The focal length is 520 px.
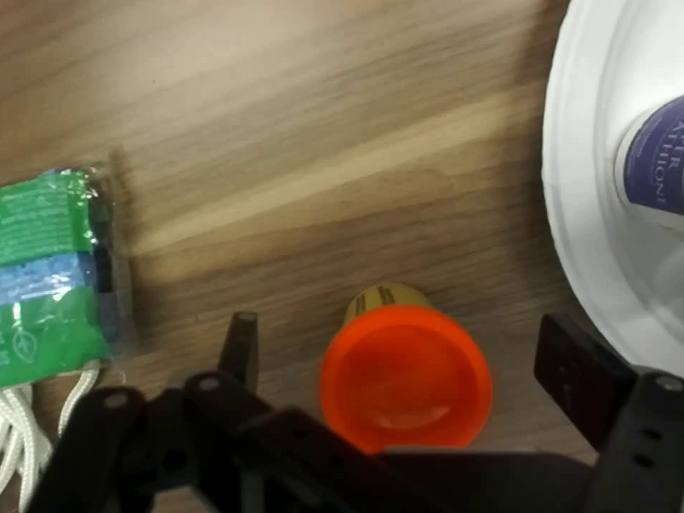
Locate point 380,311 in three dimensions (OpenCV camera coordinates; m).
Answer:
(0.011, 0.016, 0.155)

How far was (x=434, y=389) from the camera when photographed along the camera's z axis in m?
0.159

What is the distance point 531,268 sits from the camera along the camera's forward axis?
203 mm

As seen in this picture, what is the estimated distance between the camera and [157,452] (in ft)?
0.352

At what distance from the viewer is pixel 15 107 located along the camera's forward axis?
0.628 ft

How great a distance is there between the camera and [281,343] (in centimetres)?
21.1

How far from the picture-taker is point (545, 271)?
20.3 centimetres

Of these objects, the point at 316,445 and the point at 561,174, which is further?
the point at 561,174

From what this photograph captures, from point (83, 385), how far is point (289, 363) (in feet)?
0.286

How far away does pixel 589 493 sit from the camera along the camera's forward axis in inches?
3.07

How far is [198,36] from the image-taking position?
18.5cm

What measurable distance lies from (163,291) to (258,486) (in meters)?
0.130

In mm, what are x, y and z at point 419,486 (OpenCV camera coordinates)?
(13, 38, 87)

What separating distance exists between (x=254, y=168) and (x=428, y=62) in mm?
73

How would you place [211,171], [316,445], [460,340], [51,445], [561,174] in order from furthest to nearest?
[51,445], [211,171], [561,174], [460,340], [316,445]

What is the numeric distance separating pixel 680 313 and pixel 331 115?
0.143 metres

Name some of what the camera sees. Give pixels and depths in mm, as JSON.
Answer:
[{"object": "white purple-labelled bottle", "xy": [676, 157], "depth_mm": 158}, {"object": "orange-lidded yellow plastic tub", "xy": [405, 380], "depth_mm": 159}, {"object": "round white plate", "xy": [576, 135], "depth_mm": 171}]
